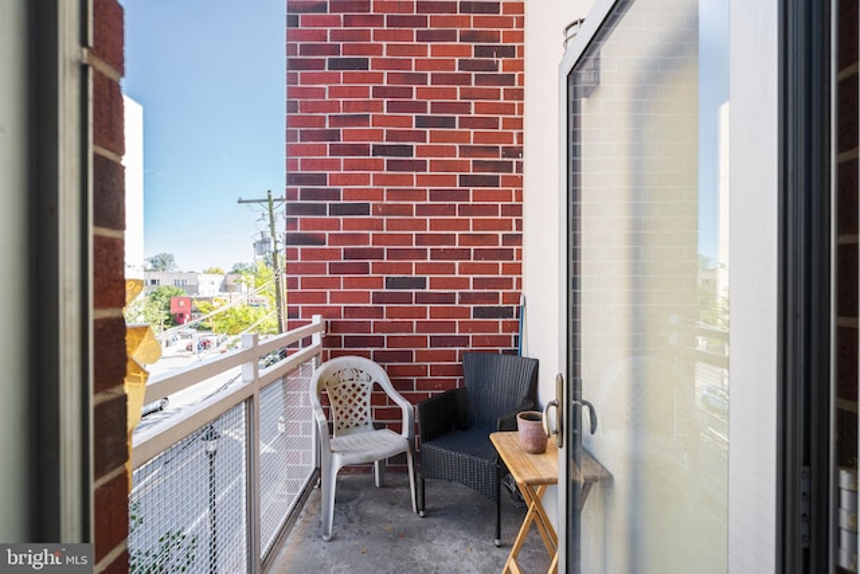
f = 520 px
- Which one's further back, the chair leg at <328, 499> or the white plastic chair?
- The white plastic chair
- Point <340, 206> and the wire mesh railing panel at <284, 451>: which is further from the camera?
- Point <340, 206>
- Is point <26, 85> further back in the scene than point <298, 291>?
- No
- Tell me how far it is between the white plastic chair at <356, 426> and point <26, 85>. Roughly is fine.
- Roughly 7 feet
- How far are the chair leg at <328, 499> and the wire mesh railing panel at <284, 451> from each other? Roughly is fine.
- Roughly 1 foot
